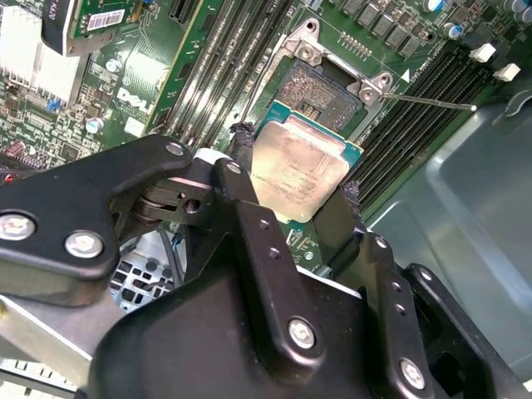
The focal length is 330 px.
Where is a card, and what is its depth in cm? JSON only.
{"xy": [88, 32], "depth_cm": 14.1}
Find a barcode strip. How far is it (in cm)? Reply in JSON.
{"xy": [109, 17], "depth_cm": 15.1}
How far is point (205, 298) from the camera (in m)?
0.066
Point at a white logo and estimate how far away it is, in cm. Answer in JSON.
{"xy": [133, 97], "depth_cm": 21.6}
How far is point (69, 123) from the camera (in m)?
0.228
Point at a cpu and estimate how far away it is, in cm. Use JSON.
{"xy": [301, 170], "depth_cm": 14.3}
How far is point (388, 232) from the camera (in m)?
0.236
